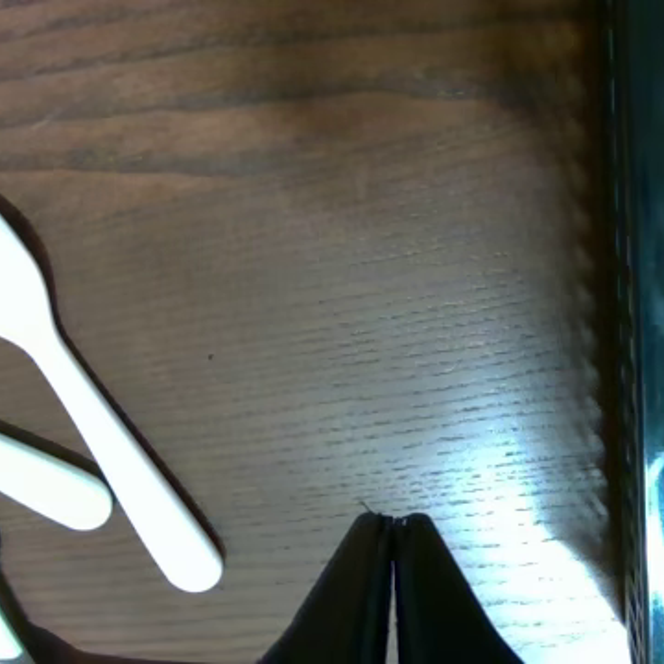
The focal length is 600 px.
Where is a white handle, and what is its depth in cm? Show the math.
Position in the image: (179, 545)
Opposite edges: (40, 345), (208, 588)
Apparent size = √((208 − 40)² + (588 − 345)²) = 295 px
Real size ≈ 10.4 cm
Distance from the camera = focal length × real size / apparent size = 600 × 10.4 / 295 = 21.2 cm
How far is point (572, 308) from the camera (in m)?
0.185
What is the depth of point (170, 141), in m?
0.182
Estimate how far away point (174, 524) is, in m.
0.213
